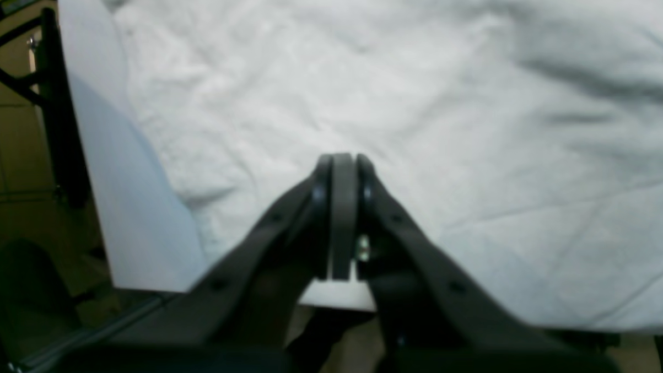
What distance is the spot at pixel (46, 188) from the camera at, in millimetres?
1369 mm.

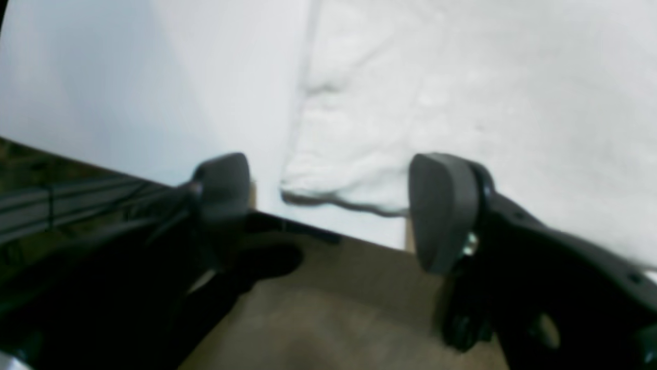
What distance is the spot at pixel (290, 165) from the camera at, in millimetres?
121 mm.

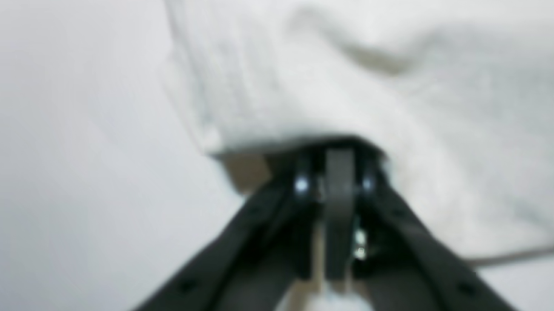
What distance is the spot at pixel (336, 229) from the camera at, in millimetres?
95 mm.

